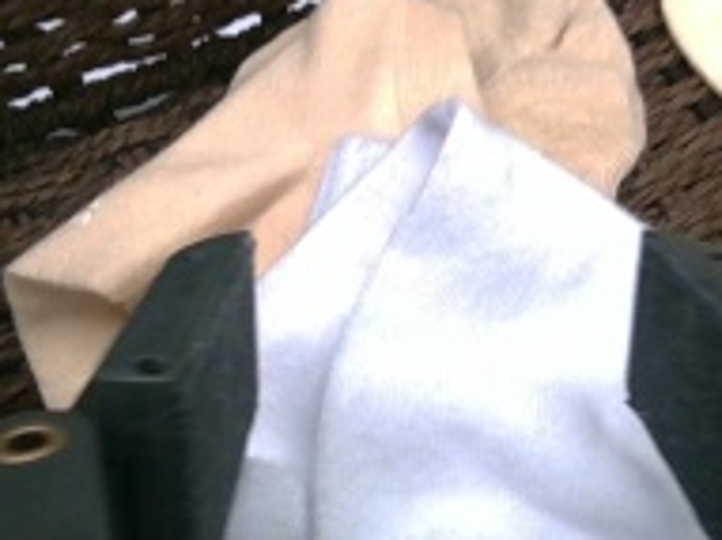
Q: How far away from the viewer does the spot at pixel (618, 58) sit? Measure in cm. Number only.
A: 18.0
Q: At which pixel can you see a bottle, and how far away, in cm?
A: bottle not found
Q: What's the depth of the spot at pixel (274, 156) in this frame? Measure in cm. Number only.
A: 15.4
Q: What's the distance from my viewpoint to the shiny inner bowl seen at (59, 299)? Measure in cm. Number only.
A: not in view
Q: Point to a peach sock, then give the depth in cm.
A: (444, 62), 16.3 cm
